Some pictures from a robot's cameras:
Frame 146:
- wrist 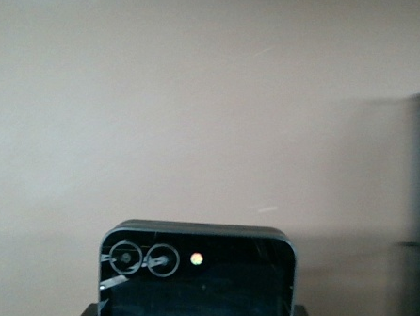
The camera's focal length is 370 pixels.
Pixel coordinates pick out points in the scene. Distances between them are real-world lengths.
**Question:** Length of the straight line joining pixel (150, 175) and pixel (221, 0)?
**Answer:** 16.3 centimetres

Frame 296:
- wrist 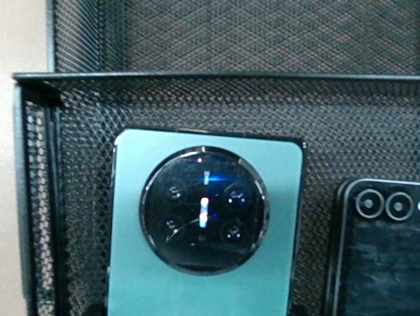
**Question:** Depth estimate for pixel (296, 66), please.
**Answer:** 28.9 centimetres

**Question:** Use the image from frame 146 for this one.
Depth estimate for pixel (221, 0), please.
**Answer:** 32.5 centimetres

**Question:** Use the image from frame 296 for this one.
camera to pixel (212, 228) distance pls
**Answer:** 12.8 centimetres

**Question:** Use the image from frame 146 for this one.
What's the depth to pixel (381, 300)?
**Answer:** 30.2 centimetres

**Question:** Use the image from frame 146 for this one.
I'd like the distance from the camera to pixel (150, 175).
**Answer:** 31.0 centimetres

